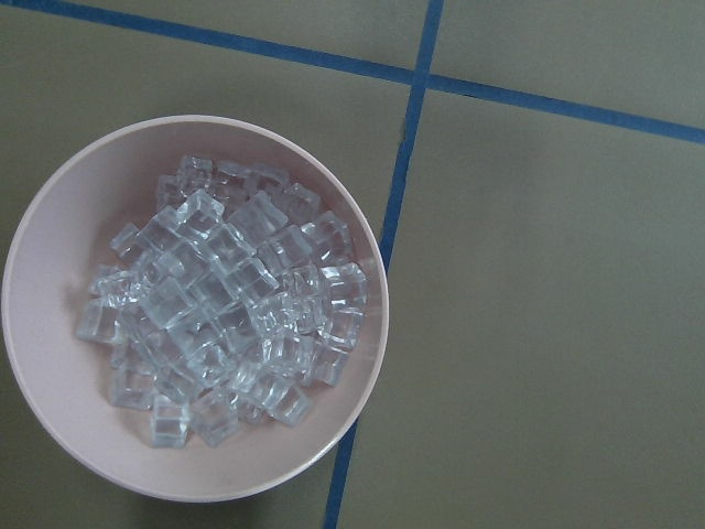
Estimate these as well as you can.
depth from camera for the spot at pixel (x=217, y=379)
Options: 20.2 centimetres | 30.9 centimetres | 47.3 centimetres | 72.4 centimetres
30.9 centimetres
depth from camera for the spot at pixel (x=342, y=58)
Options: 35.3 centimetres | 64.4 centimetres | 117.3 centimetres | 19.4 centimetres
35.3 centimetres
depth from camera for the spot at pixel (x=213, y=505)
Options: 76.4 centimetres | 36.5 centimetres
36.5 centimetres
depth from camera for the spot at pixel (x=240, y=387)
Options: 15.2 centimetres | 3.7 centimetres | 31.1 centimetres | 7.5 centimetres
31.1 centimetres
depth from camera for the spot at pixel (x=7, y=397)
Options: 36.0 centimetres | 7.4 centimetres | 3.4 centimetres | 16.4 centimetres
36.0 centimetres
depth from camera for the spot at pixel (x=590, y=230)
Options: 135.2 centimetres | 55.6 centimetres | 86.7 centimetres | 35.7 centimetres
35.7 centimetres
